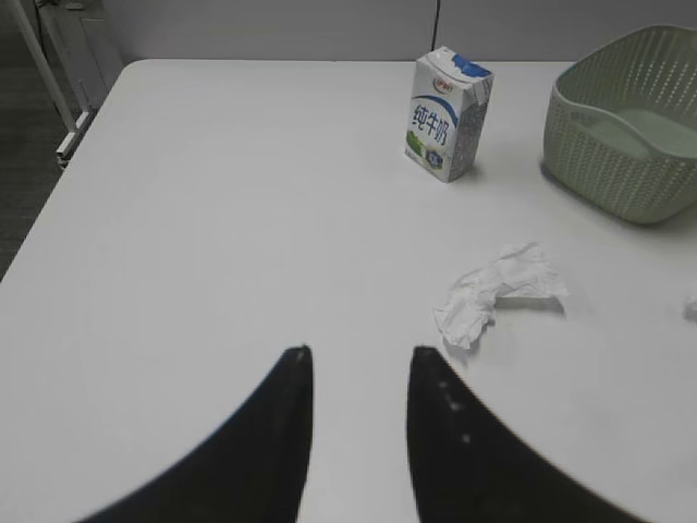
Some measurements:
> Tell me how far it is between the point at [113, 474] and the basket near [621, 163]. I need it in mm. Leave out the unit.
449
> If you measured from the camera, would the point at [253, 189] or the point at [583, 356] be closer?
point at [583, 356]
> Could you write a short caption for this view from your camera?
Gripper over a sparsely cluttered white table
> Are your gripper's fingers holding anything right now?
No, they're empty.
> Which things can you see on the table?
I can see a milk carton, a green perforated basket, a crumpled white tissue and part of another small whitish item at the right edge.
